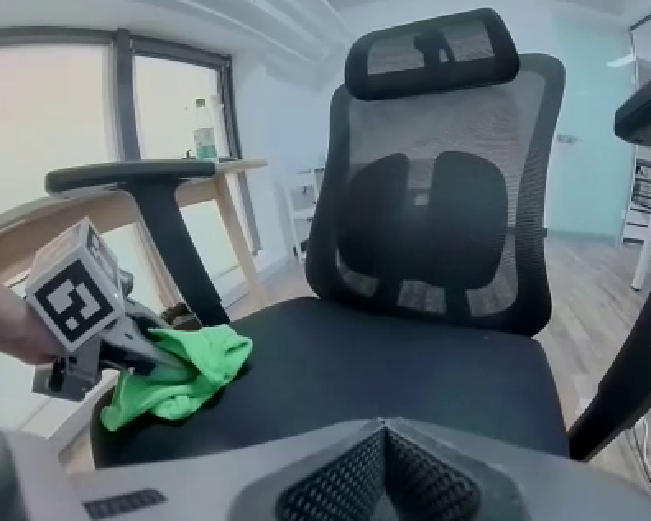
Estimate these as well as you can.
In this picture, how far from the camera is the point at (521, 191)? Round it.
The point at (521, 191) sits about 0.30 metres away.
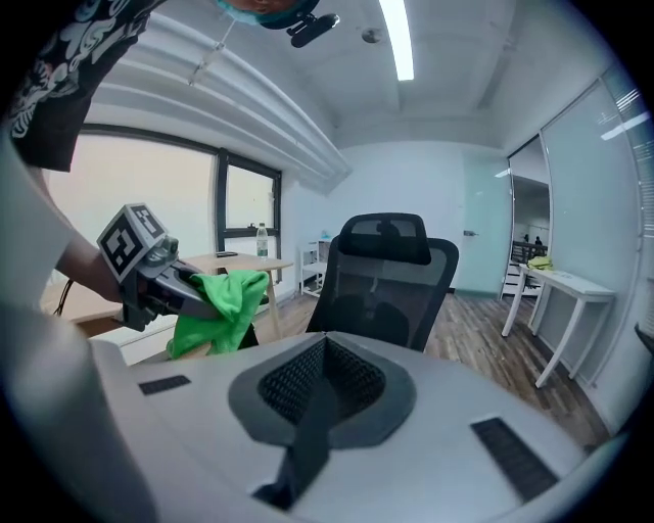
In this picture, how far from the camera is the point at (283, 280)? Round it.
The point at (283, 280) sits about 2.51 metres away.
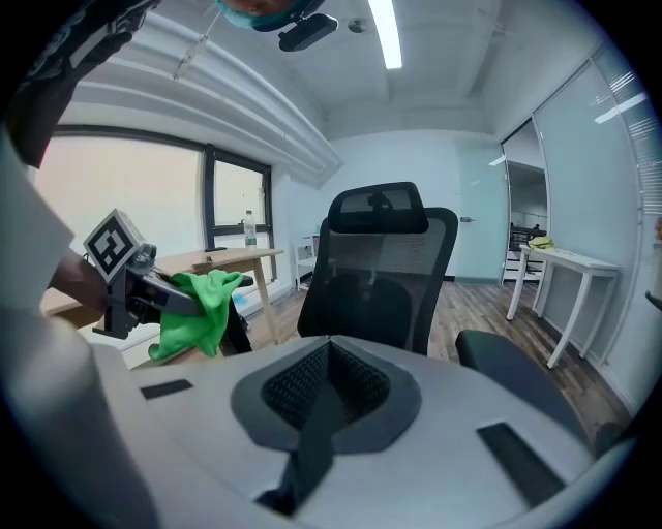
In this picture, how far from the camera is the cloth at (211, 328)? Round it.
The cloth at (211, 328) sits about 0.17 metres away.
